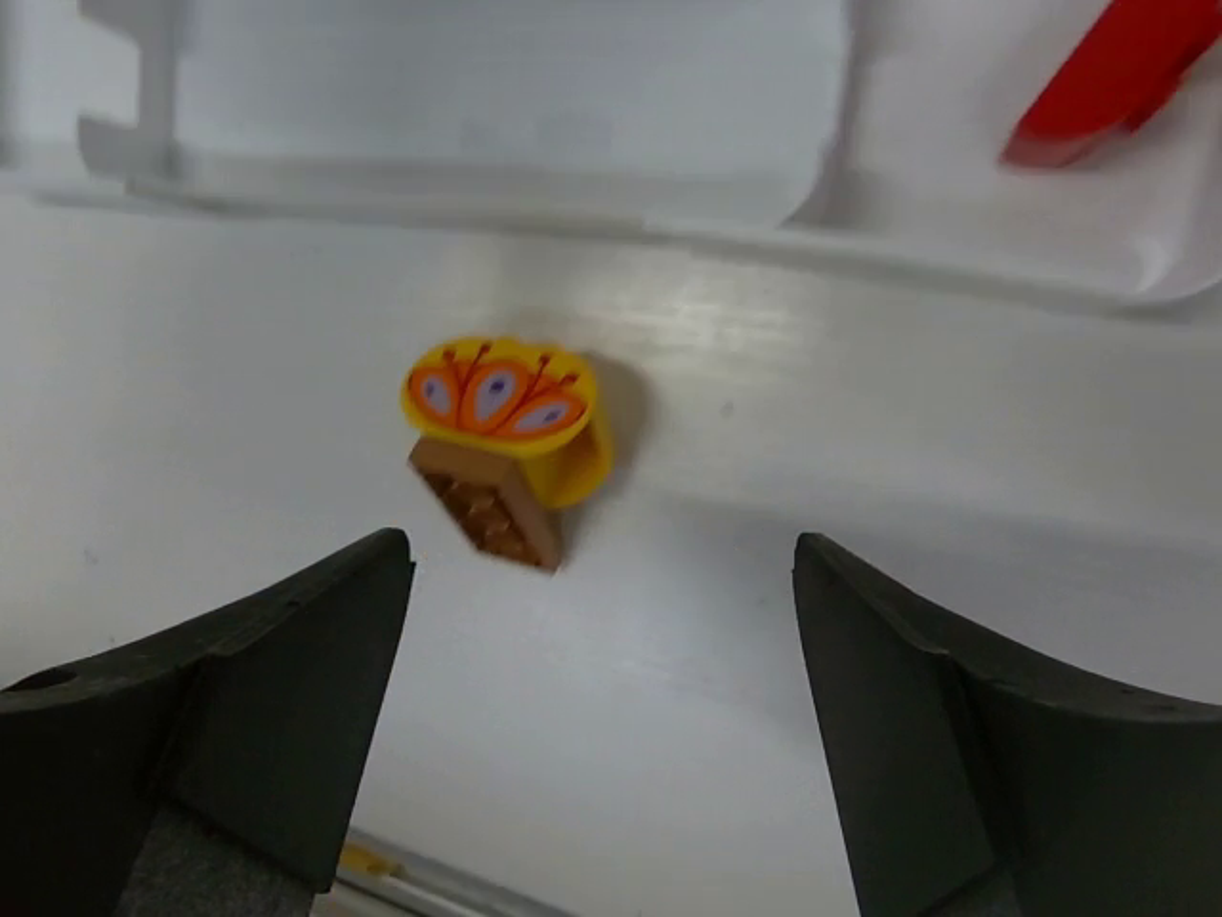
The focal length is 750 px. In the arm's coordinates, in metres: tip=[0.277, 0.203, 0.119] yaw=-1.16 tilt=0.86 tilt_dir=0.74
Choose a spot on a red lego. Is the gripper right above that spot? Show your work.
Red lego: pixel (1127, 67)
Spot straight below the gripper: (722, 492)
Offset right in the image ~ 0.101 m
Offset up in the image ~ 0.103 m
Image right, in the arm's axes = (cos(yaw), sin(yaw)) = (cos(-1.16), sin(-1.16)) = (0.399, -0.917)
Image up, in the arm's axes = (-sin(yaw), cos(yaw)) = (0.917, 0.399)
Move = offset right * image right + offset up * image up = 0.101 * (0.399, -0.917) + 0.103 * (0.917, 0.399) = (0.135, -0.052) m
Goal = tip + move = (0.277, 0.203) + (0.135, -0.052) = (0.412, 0.151) m
Distance to move = sqrt(0.135**2 + (-0.052)**2) = 0.145 m
Lined up (within 0.02 m)? 0.145 >= 0.02, so no
